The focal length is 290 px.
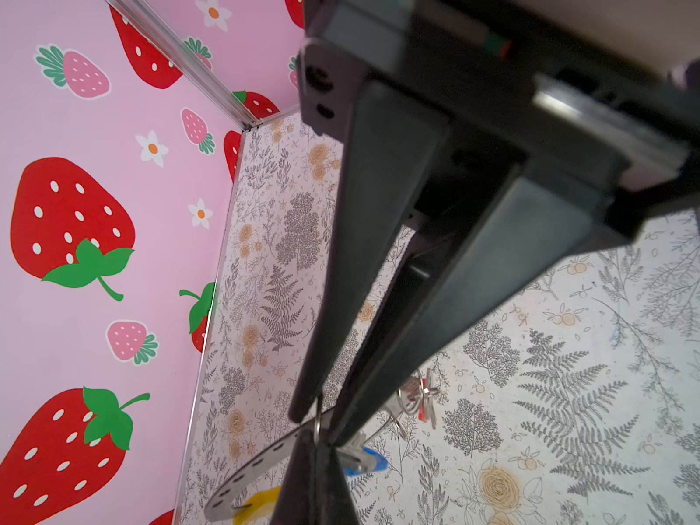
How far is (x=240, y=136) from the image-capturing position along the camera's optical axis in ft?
2.512

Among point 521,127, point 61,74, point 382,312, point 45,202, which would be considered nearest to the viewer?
point 521,127

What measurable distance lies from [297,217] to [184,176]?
10.62 inches

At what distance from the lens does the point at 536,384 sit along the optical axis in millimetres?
359

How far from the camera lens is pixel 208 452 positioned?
1.690 feet

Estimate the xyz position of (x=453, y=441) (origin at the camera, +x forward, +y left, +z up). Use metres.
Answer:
(0.372, -0.125, -0.208)

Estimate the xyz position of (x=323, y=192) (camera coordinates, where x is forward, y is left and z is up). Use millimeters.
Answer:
(572, 56, 124)

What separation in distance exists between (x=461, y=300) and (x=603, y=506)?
0.392m

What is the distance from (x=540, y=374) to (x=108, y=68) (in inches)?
31.25

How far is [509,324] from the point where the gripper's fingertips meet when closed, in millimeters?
361

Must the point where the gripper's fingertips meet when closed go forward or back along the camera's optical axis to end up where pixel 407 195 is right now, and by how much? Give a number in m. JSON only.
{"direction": "back", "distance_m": 0.025}

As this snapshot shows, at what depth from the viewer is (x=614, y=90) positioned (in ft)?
0.223

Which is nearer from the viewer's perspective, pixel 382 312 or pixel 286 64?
pixel 382 312

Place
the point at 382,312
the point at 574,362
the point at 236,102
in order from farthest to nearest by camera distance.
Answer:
the point at 236,102 > the point at 574,362 > the point at 382,312

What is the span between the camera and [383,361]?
0.246 feet

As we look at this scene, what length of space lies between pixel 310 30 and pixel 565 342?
1.342 ft

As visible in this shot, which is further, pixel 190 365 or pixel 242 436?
pixel 190 365

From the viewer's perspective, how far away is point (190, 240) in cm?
61.0

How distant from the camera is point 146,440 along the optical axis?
1.631 feet

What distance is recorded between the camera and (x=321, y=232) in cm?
54.6

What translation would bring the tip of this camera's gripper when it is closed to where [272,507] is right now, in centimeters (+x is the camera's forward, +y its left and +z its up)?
(8.6, 3.8, -9.2)

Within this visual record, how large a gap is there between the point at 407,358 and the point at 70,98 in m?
0.645

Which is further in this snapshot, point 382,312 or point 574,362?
point 574,362

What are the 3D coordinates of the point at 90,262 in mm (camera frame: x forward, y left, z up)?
(442, 433, 1)

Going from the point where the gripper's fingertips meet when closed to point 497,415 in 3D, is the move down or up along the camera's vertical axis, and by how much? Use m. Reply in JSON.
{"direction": "down", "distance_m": 0.115}

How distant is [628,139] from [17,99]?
2.115 feet

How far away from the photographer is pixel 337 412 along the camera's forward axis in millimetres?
84
